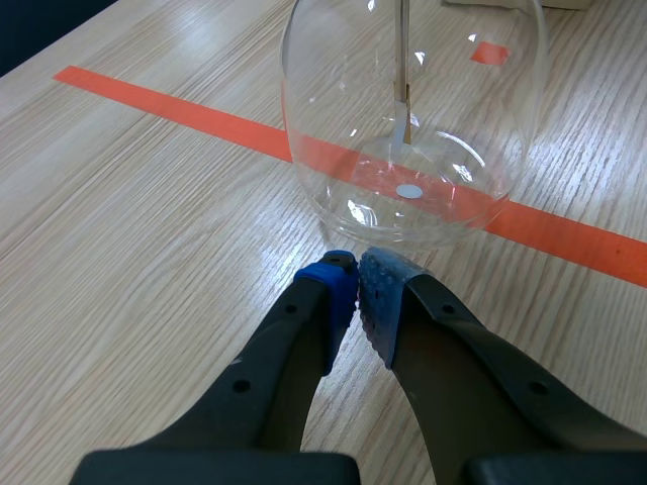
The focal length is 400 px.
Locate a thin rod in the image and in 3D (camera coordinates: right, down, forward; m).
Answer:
[403,71], at (0.027, -0.063, 0.139)

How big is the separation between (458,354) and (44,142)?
31.5 cm

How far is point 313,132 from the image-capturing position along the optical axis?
226mm

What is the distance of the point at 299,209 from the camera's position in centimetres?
19.5

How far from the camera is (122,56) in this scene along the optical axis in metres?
0.333

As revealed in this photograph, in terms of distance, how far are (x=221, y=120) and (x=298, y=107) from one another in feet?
0.164

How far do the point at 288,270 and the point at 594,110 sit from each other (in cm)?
16.9

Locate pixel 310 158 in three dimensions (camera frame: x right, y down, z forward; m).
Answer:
(-0.008, -0.050, 0.214)

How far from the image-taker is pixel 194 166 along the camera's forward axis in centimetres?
22.9

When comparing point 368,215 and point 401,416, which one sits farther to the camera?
point 368,215

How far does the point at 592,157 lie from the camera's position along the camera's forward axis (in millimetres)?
178

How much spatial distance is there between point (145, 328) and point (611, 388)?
177 mm

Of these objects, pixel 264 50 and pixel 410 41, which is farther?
pixel 264 50

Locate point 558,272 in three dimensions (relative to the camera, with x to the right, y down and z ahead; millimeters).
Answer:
(88, 8, 151)

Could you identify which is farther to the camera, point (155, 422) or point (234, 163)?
point (234, 163)

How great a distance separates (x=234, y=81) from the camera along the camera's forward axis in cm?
27.5

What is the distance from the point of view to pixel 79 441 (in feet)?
0.491

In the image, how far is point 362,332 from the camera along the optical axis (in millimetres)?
152
